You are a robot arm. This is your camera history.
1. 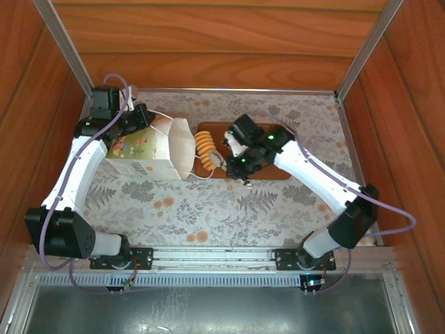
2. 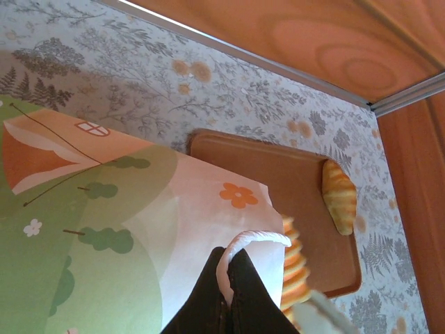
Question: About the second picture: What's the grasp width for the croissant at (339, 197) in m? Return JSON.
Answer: {"estimate_m": 0.065}

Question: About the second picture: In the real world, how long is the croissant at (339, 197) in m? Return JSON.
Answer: {"estimate_m": 0.136}

